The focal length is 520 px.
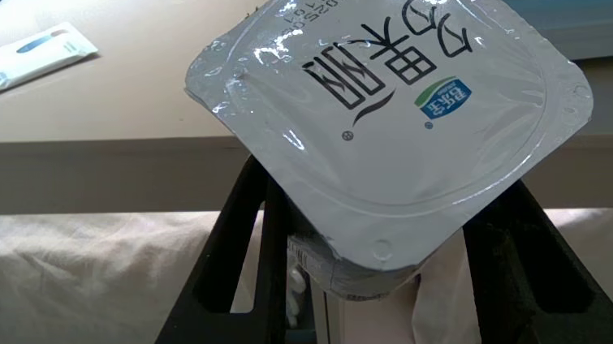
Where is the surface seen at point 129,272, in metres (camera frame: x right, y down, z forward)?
(-0.259, 0.148, 0.790)

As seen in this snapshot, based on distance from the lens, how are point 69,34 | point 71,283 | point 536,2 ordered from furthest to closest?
point 71,283 → point 69,34 → point 536,2

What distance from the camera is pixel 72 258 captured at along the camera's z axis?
80.7 centimetres

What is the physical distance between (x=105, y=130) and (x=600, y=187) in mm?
461

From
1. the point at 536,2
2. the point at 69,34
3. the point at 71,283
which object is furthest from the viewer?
the point at 71,283

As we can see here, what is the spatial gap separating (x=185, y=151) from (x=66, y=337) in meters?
0.523

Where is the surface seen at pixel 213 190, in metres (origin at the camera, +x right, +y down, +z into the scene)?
(-0.089, 0.018, 0.517)

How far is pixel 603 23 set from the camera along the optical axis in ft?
1.605

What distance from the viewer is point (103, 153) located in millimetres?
491

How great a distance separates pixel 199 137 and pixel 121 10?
1.033ft

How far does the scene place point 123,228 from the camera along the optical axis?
0.821 m

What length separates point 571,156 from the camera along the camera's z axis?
1.513 ft

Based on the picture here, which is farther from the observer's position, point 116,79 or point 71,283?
point 71,283

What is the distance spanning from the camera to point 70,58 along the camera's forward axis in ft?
1.931

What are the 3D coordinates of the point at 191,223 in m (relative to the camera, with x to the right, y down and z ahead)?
(-0.167, 0.076, 0.782)

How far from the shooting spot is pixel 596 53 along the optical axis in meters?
0.505

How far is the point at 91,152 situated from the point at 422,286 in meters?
0.559

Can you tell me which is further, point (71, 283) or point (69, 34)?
point (71, 283)

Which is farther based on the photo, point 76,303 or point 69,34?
point 76,303

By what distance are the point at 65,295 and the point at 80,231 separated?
0.321ft

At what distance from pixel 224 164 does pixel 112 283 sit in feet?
1.335

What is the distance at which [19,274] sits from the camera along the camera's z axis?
81.8 centimetres

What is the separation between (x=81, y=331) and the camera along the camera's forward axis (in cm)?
83.4
